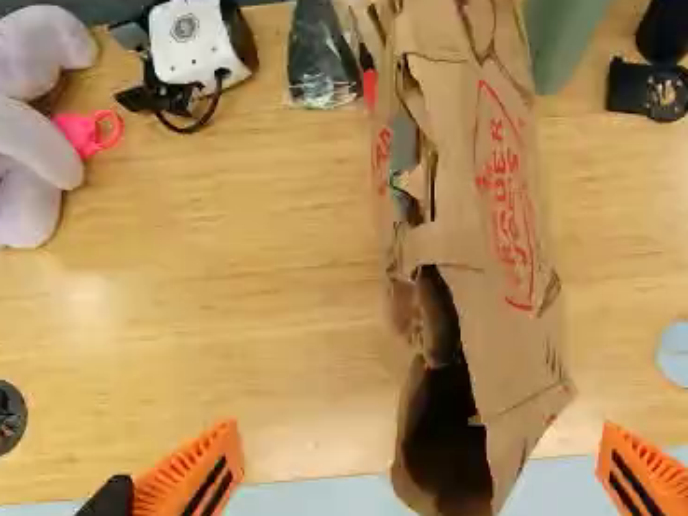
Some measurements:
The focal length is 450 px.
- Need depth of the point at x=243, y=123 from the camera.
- 24.8 in.
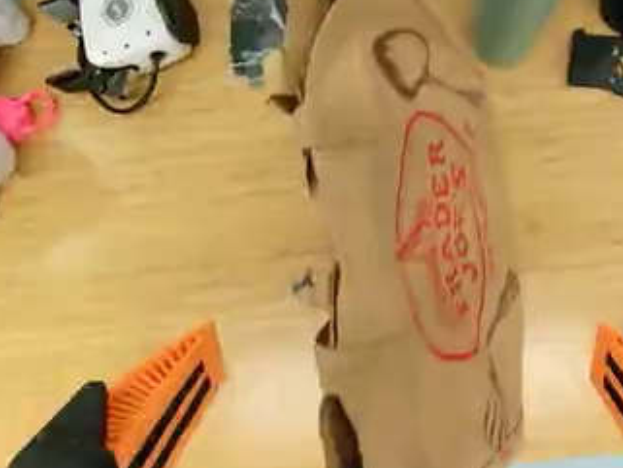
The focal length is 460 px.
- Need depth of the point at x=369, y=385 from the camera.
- 8.6 in.
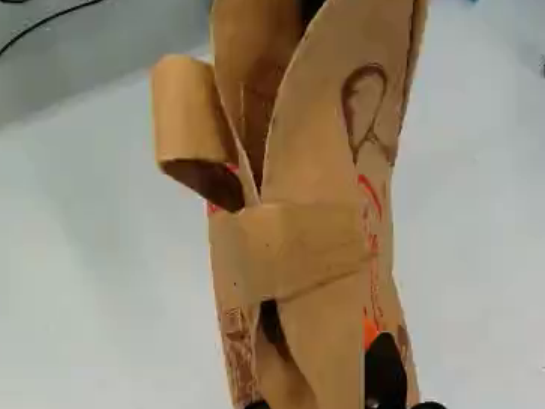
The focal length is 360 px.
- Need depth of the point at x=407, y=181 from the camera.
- 28.3 in.
